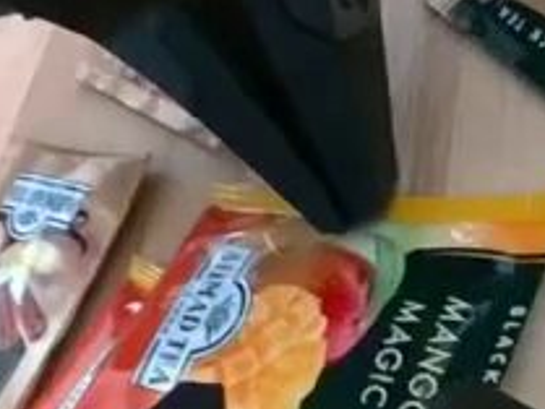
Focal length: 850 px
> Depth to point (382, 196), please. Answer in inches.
5.2 in
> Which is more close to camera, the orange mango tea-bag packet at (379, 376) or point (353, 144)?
the orange mango tea-bag packet at (379, 376)
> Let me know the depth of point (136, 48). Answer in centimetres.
13.5 cm
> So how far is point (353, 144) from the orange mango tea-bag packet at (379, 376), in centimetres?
3.9 cm
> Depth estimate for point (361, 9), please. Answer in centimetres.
14.0 cm
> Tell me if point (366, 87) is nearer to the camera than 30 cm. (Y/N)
Y
